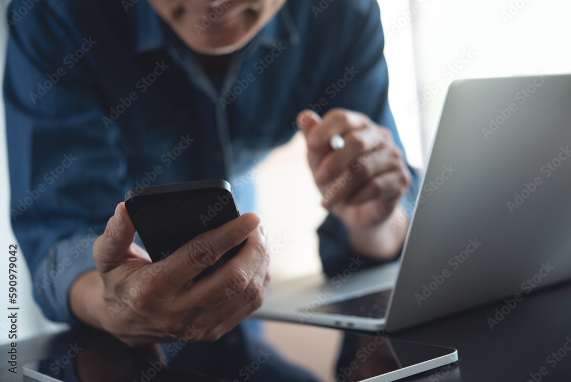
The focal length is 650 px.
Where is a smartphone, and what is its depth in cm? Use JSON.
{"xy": [181, 215], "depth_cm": 43.1}
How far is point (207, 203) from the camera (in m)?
0.424
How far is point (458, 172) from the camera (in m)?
0.459
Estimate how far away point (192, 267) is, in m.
0.441
